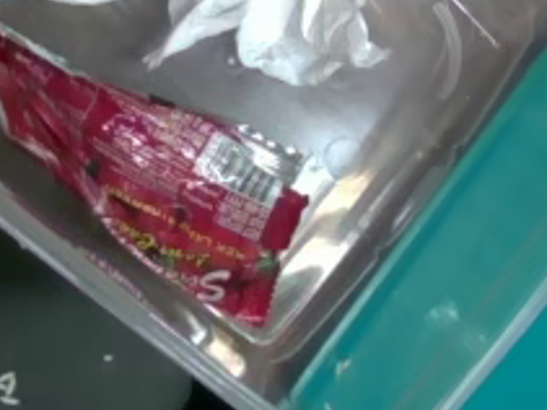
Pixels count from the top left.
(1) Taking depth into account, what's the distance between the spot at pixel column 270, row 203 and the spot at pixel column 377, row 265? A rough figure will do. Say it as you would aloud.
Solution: Five centimetres.
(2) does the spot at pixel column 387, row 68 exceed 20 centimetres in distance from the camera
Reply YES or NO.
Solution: YES.
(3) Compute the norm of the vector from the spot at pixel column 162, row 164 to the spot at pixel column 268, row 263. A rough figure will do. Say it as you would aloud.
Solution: Five centimetres.
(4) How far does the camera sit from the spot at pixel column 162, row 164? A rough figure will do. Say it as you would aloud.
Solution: Thirty centimetres.
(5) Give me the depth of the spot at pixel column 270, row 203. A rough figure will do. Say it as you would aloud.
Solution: Thirty-one centimetres.
